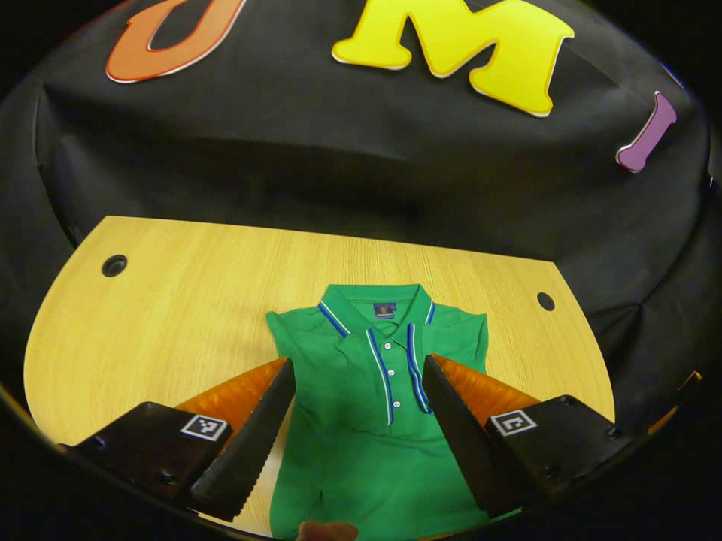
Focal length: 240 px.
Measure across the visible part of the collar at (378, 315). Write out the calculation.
Physical span ≈ 14.1 cm
Endpoints: (326, 315), (432, 315)
Span in the image = 432 - 326 = 106 px
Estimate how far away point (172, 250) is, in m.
0.31
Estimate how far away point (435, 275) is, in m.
0.39
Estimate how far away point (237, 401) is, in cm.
8.4
